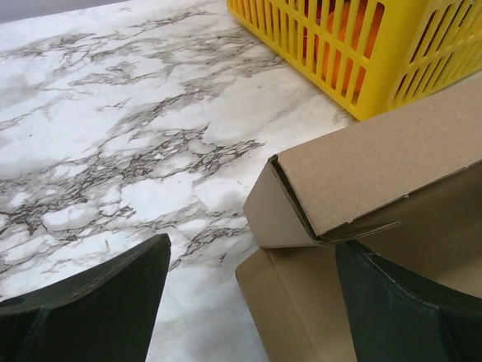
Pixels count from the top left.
What is the depth gap between the gripper fingertips and the yellow basket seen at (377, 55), along the approach direction only?
A) 9cm B) 15cm
Answer: B) 15cm
How far is the box seen at (413, 181) from where the fingertips are?
A) 14cm B) 8cm
Answer: B) 8cm
does the gripper need to shift left to line up with the yellow basket
A) Yes B) No
Answer: B) No
